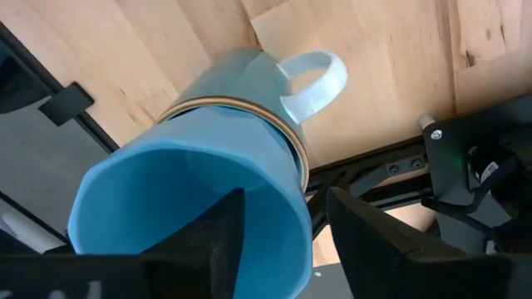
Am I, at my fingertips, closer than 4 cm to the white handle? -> Nope.
